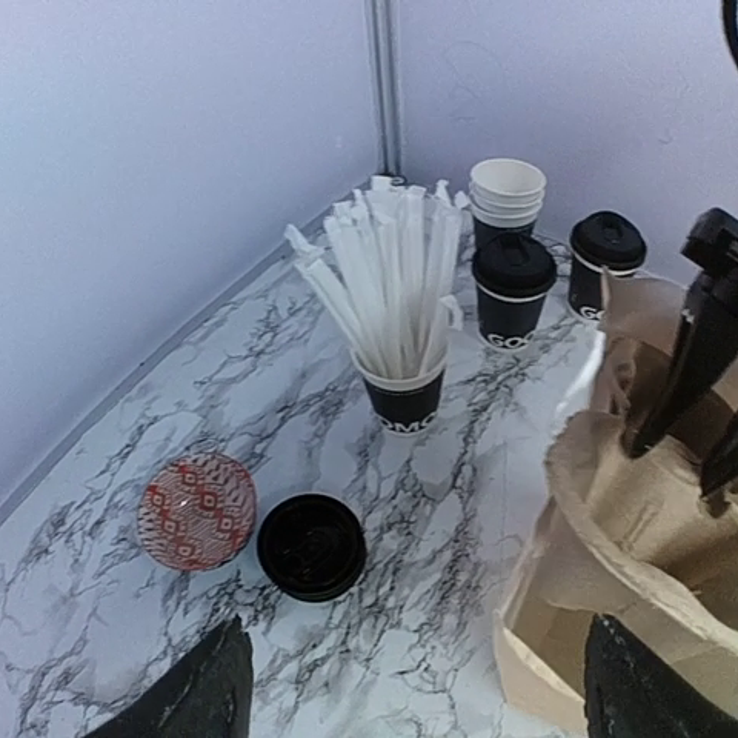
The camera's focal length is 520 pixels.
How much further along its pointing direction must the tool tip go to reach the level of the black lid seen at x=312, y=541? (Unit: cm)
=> 26.8 centimetres
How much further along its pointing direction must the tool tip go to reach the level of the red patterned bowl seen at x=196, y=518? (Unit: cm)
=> 30.3 centimetres
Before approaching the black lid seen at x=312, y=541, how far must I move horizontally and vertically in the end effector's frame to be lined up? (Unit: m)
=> left: 0.088 metres; down: 0.218 metres
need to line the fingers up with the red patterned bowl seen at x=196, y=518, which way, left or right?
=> left
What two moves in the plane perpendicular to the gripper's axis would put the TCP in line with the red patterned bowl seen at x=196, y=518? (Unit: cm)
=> left: 21.3 centimetres; down: 23.0 centimetres
